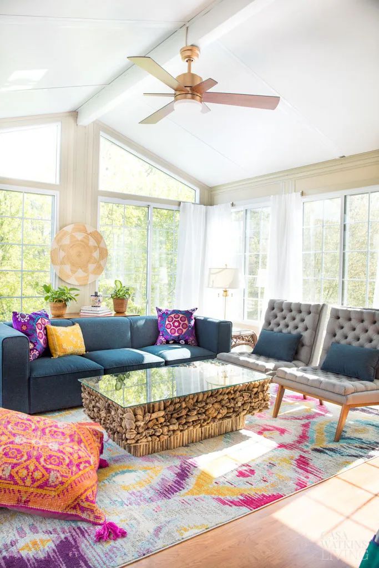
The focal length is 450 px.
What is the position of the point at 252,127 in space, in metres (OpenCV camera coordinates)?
(0.71, -1.77, 5.10)

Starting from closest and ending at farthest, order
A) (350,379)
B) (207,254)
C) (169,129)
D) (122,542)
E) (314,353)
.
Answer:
(122,542) → (350,379) → (314,353) → (169,129) → (207,254)

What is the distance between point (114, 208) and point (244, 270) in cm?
199

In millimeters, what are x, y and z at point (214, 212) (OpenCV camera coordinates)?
(372, -1070, 6691)

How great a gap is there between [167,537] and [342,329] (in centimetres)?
260

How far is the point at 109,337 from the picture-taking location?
466 centimetres

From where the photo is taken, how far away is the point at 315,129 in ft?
15.5

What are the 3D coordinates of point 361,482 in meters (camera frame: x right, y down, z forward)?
(0.99, 1.15, 2.60)

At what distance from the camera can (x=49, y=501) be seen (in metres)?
2.12

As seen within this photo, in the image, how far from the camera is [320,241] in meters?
5.36

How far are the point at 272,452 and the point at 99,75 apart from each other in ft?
12.4

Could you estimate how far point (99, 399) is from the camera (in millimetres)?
3029

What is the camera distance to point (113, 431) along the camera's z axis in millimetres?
2881

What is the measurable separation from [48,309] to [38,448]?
11.2 feet

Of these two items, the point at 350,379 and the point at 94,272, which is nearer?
the point at 350,379

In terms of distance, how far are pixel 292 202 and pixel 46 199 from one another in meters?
3.01

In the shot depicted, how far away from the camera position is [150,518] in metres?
2.18

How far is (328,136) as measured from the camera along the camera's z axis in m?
4.78

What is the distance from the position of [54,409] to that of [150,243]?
10.3 ft

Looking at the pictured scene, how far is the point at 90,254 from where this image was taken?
569 cm

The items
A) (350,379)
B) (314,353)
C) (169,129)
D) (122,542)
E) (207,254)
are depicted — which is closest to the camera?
(122,542)

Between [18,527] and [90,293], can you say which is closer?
[18,527]

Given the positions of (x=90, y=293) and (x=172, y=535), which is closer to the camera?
(x=172, y=535)
